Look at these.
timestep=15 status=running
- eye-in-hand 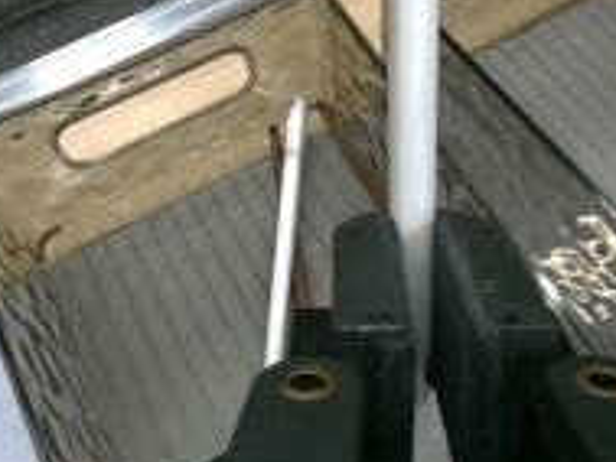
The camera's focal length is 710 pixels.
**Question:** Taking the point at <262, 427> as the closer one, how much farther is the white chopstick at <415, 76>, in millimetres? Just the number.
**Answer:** 23

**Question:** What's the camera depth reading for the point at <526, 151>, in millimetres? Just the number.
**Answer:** 246

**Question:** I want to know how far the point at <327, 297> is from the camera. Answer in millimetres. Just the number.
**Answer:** 292

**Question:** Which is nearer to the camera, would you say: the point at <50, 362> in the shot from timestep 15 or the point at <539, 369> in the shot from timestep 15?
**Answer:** point at <539, 369> in the shot from timestep 15

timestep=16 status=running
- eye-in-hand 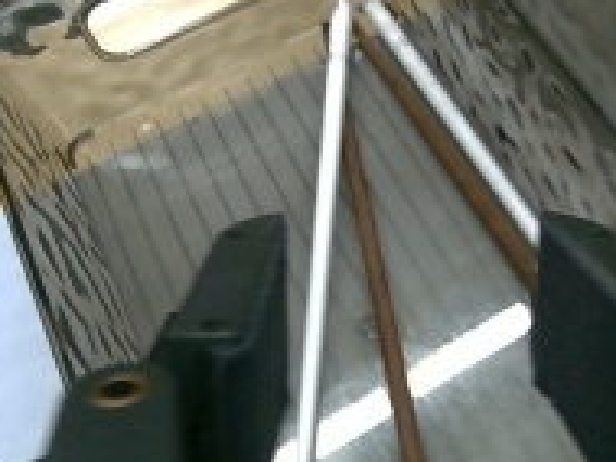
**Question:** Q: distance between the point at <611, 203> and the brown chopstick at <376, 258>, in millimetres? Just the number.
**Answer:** 82

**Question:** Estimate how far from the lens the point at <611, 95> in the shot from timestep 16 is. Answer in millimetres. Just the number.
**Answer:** 230

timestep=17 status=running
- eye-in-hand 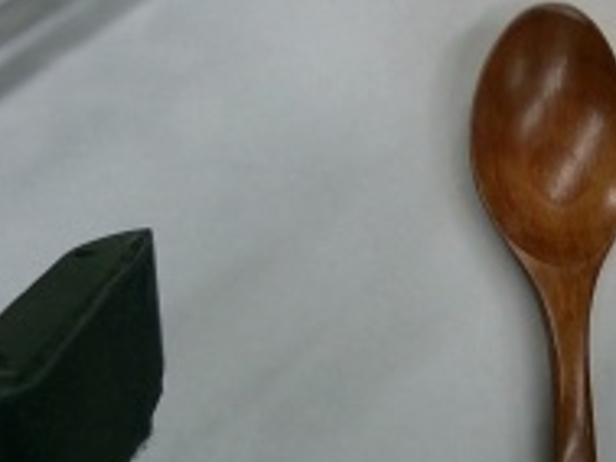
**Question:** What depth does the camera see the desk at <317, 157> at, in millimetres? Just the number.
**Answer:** 180

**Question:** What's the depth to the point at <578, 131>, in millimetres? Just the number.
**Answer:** 164

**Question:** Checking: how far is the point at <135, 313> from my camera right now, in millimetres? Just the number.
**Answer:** 90

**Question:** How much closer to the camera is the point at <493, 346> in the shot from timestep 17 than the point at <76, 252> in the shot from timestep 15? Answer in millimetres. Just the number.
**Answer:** 143

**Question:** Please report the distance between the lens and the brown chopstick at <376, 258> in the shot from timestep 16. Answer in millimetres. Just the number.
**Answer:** 248

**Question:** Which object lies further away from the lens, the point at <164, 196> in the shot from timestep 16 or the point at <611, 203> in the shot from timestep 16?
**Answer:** point at <164, 196> in the shot from timestep 16

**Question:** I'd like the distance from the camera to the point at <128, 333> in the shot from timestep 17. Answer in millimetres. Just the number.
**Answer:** 88

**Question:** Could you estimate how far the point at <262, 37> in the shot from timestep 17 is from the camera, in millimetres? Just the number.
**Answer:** 187

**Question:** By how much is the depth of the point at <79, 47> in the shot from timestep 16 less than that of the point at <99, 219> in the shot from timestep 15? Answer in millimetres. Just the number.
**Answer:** 61

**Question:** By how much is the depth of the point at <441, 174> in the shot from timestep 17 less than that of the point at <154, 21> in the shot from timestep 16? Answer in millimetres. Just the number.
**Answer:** 83

